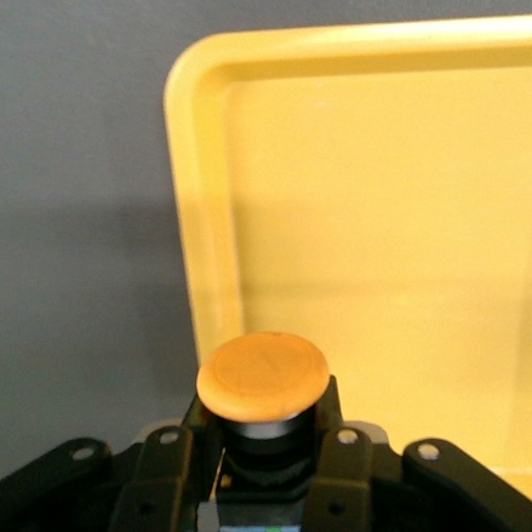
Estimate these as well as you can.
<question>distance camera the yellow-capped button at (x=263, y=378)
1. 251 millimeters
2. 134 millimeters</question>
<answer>2.</answer>
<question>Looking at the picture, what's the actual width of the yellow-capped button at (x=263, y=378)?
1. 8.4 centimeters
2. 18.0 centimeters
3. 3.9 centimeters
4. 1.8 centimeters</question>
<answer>3.</answer>
